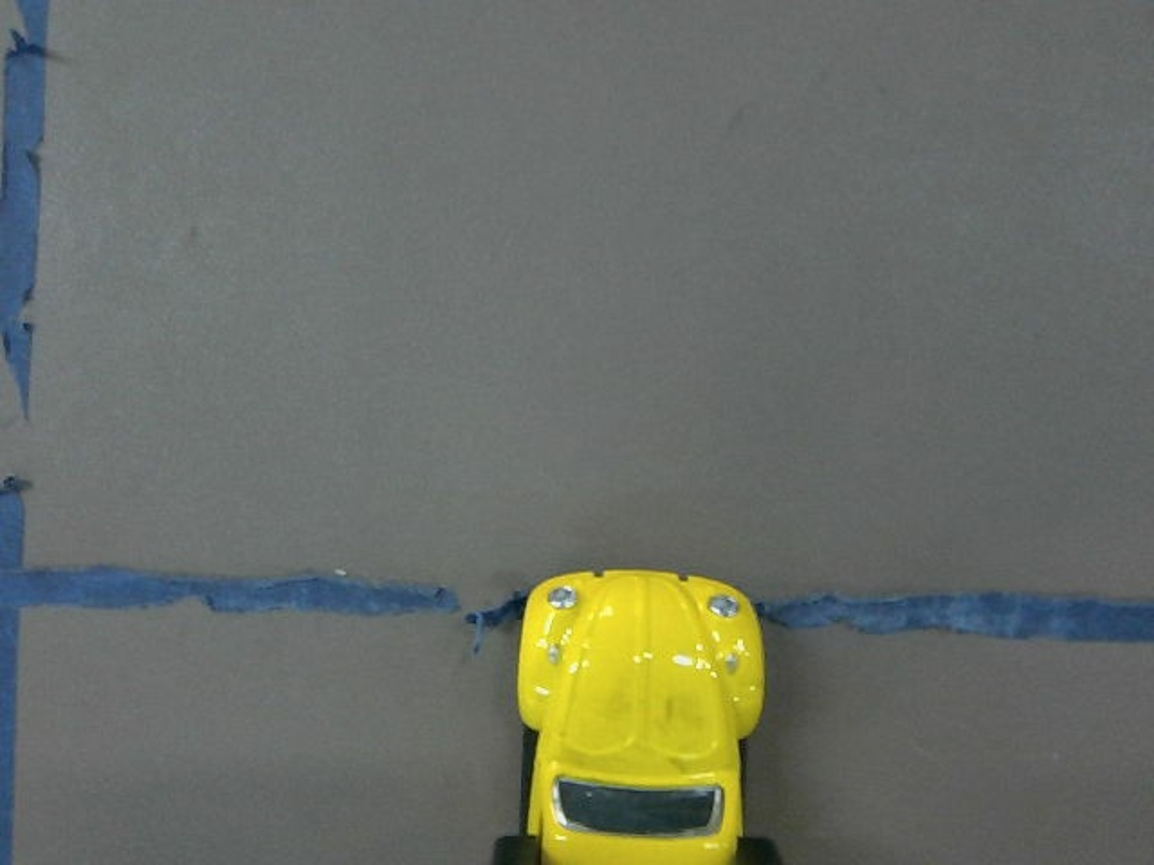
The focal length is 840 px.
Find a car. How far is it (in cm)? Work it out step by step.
Location: (639, 662)
Opposite edges: (522, 717), (758, 717)
Span in the image = 758 - 522 = 236 px
Actual span: about 4.2 cm
Depth = focal length * actual span / span in the image = 840 * 4.2 / 236 = 14.9 cm
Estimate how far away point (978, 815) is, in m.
0.17
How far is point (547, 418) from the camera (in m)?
0.18
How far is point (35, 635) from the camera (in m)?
0.19
